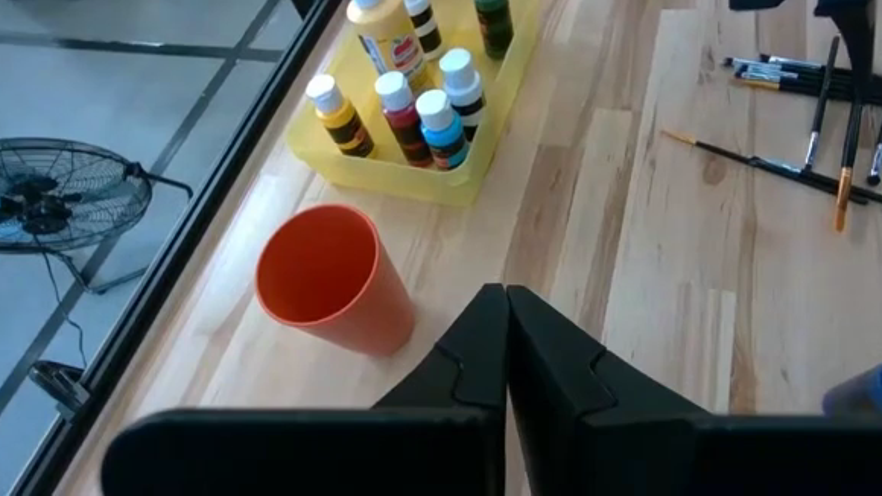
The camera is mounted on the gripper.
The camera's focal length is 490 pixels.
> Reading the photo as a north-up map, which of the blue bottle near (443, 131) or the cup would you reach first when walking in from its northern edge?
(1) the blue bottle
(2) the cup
1
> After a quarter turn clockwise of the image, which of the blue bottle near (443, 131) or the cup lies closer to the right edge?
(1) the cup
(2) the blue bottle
2
